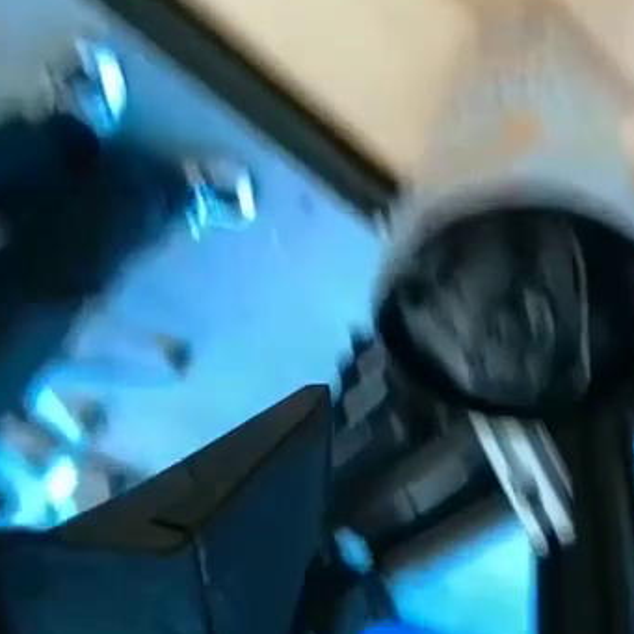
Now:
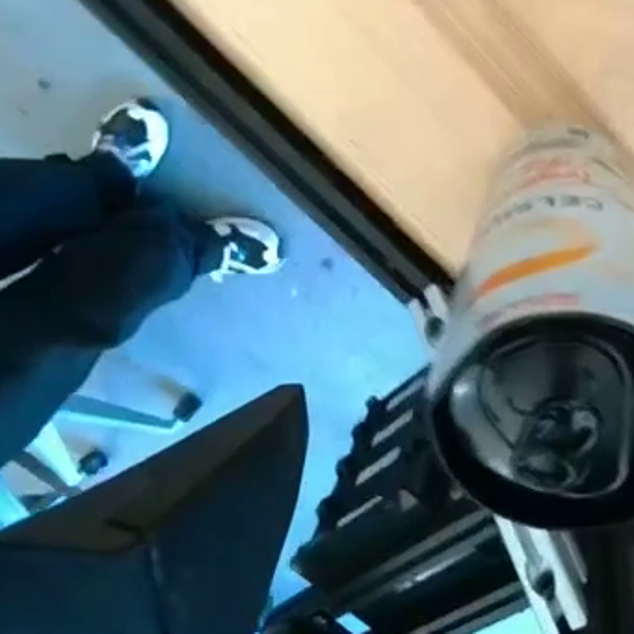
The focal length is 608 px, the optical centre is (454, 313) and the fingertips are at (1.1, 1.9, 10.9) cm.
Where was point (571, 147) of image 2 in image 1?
[526, 36]
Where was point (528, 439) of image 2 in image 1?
[486, 342]
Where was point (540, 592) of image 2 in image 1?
[527, 505]
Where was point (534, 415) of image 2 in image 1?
[489, 320]
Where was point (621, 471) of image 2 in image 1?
[584, 372]
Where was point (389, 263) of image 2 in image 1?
[356, 193]
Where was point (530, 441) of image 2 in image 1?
[488, 344]
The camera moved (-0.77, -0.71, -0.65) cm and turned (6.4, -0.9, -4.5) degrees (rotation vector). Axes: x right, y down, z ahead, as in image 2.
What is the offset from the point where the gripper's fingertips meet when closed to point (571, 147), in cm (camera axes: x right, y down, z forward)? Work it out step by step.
In image 1: (526, 36)
Lens distortion: small
Corrected for the turn = (526, 36) rotated by (-6.4, 0.9, 4.5) degrees = (551, 120)
Parallax in y = 120 - 147 = -27 px
Pixels from centre = 120 - 313 = -193 px
Depth = (focal length * move down - pixels from centre * move ahead) / parallax = (608 * (-0.71) - (-193) * (-0.65)) / (-27) = (-431.68 - 125.45) / (-27) = -557.13 / (-27) = 20.6 cm
Right of the camera = (x - centre x) * depth / focal length = (571 - 454) * 20.6 / 608 = 4.0 cm
Down from the camera = (y - centre y) * depth / focal length = (147 - 313) * 20.6 / 608 = -5.6 cm
Offset = (right, down, depth) - fingertips = (4.0, -5.6, 20.6) - (1.1, 1.9, 10.9) = (2.9, -7.5, 9.7) cm
Would closing now pinch that exact spot? no
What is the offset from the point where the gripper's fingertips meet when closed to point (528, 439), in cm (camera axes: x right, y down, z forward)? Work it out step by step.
In image 1: (486, 342)
Lens distortion: small
Corrected for the turn = (486, 342) rotated by (-6.4, 0.9, 4.5) degrees = (491, 414)
Parallax in x = 491 - 528 = -37 px
Pixels from centre = 491 - 454 = 37 px
Depth = (focal length * move right - pixels from centre * move ahead) / parallax = (608 * (-0.77) - 37 * (-0.65)) / (-37) = (-468.16 - (-24.05)) / (-37) = -444.11 / (-37) = 12.0 cm
Right of the camera = (x - centre x) * depth / focal length = (528 - 454) * 12.0 / 608 = 1.5 cm
Down from the camera = (y - centre y) * depth / focal length = (439 - 313) * 12.0 / 608 = 2.5 cm
Offset = (right, down, depth) - fingertips = (1.5, 2.5, 12.0) - (1.1, 1.9, 10.9) = (0.4, 0.6, 1.1) cm
Would closing now pinch that exact spot? maybe
